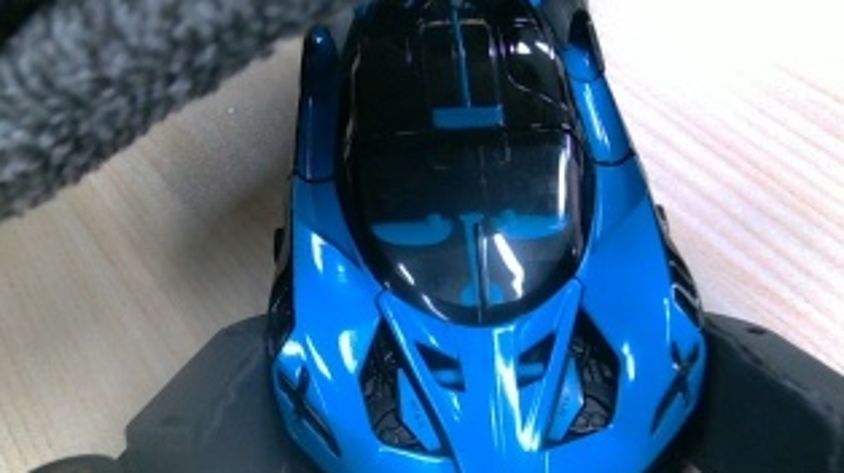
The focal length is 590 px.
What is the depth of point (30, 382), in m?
0.111
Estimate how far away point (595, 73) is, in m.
0.102
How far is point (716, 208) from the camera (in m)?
0.130
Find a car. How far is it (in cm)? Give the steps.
Pixel: (485, 337)
Endpoints: (275, 280), (692, 280)
Size in pixels = 692 - 275 = 417 px
True size ≈ 5.9 cm
Distance = focal length * true size / size in pixels = 590 * 5.9 / 417 = 8.3 cm
